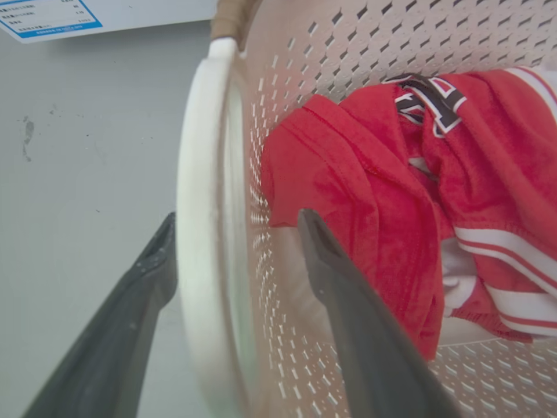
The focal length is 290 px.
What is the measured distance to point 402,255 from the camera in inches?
7.45

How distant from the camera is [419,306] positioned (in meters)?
0.190

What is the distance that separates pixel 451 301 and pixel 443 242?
40 mm

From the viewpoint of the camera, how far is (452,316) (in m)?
0.215

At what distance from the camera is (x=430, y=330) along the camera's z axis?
0.195 meters

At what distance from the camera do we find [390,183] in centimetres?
18.9

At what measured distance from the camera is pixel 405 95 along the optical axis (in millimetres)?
195

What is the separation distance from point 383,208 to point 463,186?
51 millimetres

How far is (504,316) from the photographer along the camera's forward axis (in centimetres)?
18.9

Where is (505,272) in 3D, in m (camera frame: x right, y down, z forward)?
(0.137, 0.038, 0.182)

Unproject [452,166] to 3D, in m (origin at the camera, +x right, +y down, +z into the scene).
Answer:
(0.109, -0.027, 0.187)

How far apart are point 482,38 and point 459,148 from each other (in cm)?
6.7

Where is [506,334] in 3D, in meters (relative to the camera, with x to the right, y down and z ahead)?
(0.161, 0.089, 0.212)

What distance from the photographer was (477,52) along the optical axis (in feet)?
0.609

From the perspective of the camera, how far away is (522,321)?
181 millimetres

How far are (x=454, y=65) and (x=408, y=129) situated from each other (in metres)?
0.051

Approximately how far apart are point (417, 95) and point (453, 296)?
0.448ft

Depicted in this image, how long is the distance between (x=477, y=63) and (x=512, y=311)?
161mm
